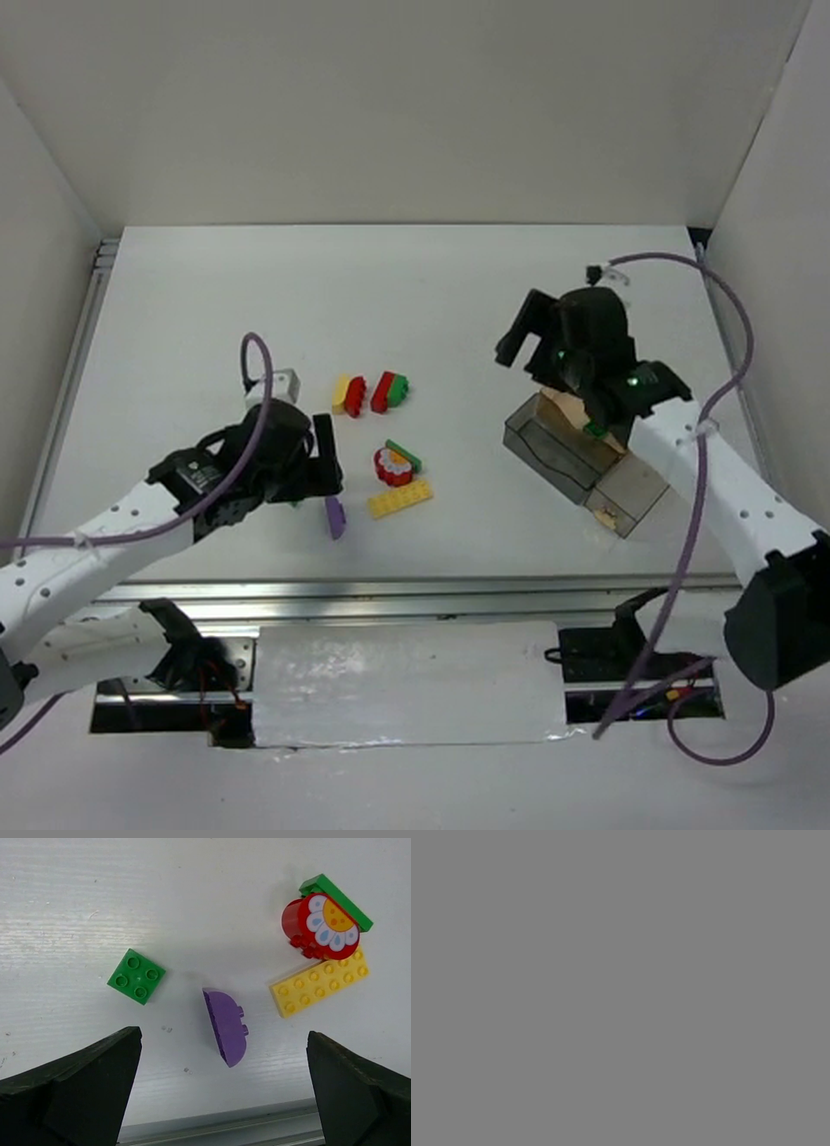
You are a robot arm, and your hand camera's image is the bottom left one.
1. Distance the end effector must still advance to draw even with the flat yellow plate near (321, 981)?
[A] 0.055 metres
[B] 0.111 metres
[B] 0.111 metres
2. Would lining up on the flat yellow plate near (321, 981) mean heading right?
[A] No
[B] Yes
[B] Yes
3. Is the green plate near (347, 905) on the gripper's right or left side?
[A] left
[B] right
[B] right
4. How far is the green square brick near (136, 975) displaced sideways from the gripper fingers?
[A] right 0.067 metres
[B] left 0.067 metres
[B] left 0.067 metres
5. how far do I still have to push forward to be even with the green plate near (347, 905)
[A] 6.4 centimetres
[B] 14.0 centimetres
[B] 14.0 centimetres
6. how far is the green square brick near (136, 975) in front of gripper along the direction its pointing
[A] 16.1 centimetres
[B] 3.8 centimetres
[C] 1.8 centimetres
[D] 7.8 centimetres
[D] 7.8 centimetres
